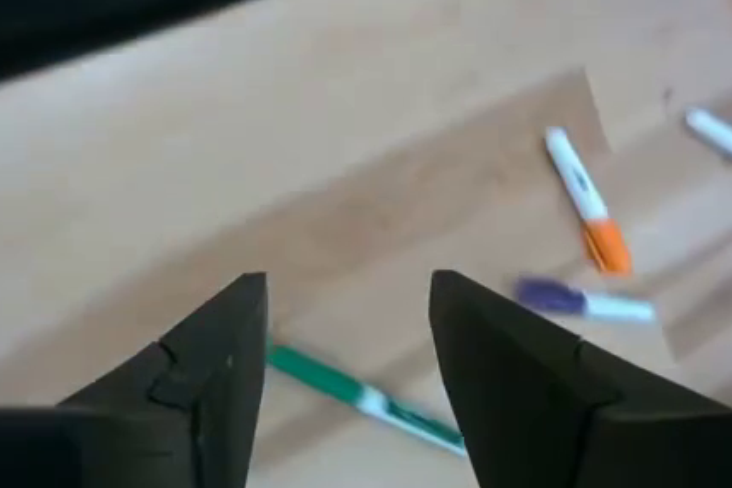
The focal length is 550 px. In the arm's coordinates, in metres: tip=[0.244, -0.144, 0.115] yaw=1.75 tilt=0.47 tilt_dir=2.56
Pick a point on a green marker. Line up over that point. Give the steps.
Green marker: at (360, 396)
Spot straight below the gripper: (228, 245)
Error right in the picture ≈ 0.057 m
Error up in the picture ≈ -0.068 m
Picture right, in the arm's axes = (cos(yaw), sin(yaw)) = (cos(1.75), sin(1.75)) = (-0.178, 0.984)
Picture up, in the arm's axes = (-sin(yaw), cos(yaw)) = (-0.984, -0.178)
Move = error right · picture right + error up · picture up = 0.057 · (-0.178, 0.984) + (-0.068) · (-0.984, -0.178) = (0.057, 0.068) m
Target = tip + move = (0.244, -0.144) + (0.057, 0.068) = (0.301, -0.076) m
Distance to move = √(0.057² + 0.068²) = 0.089 m
Lined up before moving (within 0.02 m)? 0.089 ≥ 0.02, so no
